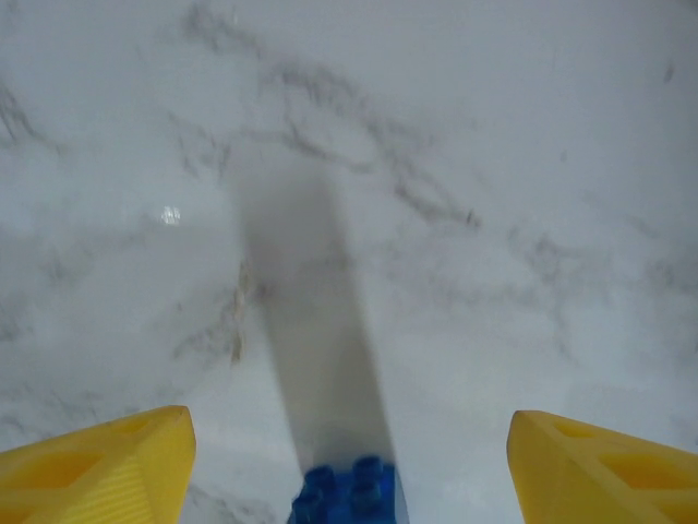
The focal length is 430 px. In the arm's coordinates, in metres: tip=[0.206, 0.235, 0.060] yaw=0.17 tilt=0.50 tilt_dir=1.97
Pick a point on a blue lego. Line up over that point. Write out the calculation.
Blue lego: pixel (349, 493)
Going straight down, the gripper lands at: (370, 383)
Offset right in the image ≈ -0.005 m
Offset up in the image ≈ -0.027 m
Image right, in the arm's axes = (cos(yaw), sin(yaw)) = (cos(0.17), sin(0.17)) = (0.986, 0.169)
Image up, in the arm's axes = (-sin(yaw), cos(yaw)) = (-0.169, 0.986)
Move = offset right × image right + offset up × image up = -0.005 × (0.986, 0.169) + (-0.027) × (-0.169, 0.986) = (0.000, -0.027) m
Target = tip + move = (0.206, 0.235) + (0.000, -0.027) = (0.206, 0.208) m
Length of the move = √(0.000² + (-0.027)²) = 0.027 m
Lined up before moving (within 0.02 m)? 0.027 ≥ 0.02, so no
